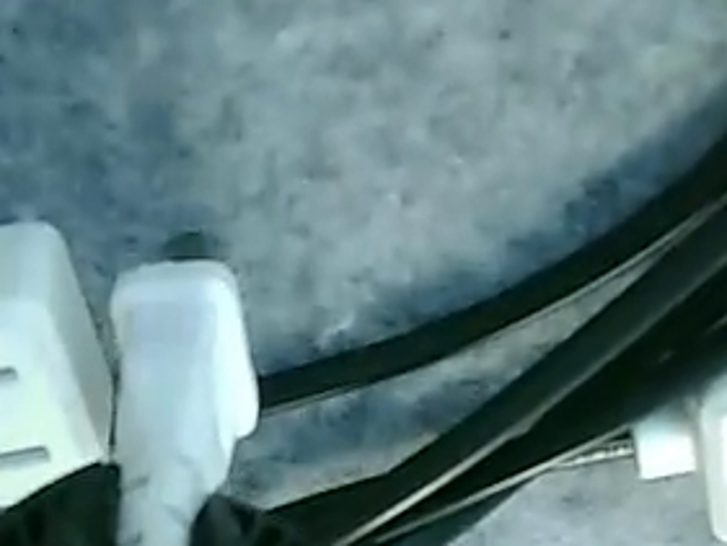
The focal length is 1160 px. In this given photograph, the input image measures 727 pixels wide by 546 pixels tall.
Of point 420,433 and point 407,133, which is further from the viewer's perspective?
point 420,433

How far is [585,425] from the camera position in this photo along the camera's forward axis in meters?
0.15

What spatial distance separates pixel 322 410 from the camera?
0.533 feet

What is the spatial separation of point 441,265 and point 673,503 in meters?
0.06

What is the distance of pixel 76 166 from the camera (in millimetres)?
137

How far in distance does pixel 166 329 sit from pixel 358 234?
0.094 feet

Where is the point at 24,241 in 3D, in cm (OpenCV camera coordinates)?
(-4.0, -0.4, 13.6)

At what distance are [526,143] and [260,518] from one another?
0.183 ft

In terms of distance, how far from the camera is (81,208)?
14.1 cm

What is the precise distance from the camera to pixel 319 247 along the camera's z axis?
0.483 feet

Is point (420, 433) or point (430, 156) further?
point (420, 433)

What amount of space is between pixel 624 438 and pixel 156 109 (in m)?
0.08

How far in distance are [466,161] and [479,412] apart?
1.27 inches

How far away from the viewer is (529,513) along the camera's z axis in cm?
17.8

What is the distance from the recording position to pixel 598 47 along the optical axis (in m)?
0.14

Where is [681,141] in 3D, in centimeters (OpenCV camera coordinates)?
(3.8, -1.6, 14.4)

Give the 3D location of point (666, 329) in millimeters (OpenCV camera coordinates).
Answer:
(37, 7, 149)

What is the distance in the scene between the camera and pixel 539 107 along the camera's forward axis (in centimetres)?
14.0

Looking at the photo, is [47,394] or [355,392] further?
[355,392]

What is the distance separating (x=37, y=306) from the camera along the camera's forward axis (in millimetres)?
129

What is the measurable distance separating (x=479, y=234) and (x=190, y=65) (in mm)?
43
